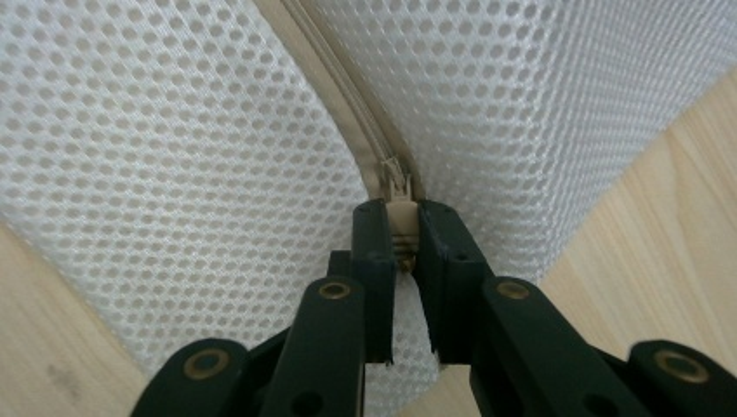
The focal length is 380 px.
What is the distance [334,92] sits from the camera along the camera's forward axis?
10.4 cm

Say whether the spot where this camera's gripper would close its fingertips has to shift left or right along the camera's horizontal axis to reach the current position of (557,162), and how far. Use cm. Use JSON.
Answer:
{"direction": "right", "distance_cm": 4.9}

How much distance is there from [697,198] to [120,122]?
21.9 cm

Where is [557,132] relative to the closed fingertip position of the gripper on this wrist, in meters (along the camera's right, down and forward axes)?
(0.048, -0.029, 0.000)

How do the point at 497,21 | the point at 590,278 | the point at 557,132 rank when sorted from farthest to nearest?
1. the point at 590,278
2. the point at 557,132
3. the point at 497,21

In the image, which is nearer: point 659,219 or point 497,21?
point 497,21

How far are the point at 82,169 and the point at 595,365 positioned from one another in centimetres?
12.6

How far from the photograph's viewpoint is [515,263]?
0.11 m

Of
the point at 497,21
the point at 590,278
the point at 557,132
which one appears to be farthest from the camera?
the point at 590,278

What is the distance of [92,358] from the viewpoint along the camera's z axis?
4.40 inches

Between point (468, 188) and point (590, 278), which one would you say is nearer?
point (468, 188)

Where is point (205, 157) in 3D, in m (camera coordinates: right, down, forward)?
(-0.041, -0.013, 0.096)

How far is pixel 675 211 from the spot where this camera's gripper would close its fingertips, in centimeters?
13.0

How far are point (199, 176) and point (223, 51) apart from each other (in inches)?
1.24

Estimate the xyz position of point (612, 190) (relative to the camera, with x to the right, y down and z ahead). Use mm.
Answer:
(99, -7, 153)

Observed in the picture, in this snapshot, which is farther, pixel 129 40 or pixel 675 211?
pixel 675 211

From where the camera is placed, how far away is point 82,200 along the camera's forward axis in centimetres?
10.5

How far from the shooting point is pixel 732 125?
0.17 metres

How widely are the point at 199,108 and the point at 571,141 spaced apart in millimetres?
107

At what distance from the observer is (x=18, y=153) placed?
102mm

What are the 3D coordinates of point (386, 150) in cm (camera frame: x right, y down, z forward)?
(0.5, -1.7, 10.9)

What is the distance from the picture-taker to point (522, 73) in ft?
0.32

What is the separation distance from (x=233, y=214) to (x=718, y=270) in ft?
0.65

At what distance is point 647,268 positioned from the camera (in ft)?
0.51

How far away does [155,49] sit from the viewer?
10.2 centimetres

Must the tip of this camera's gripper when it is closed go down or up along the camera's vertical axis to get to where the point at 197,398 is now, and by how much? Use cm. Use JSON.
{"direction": "down", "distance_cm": 1.7}

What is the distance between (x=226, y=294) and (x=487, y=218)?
78 mm
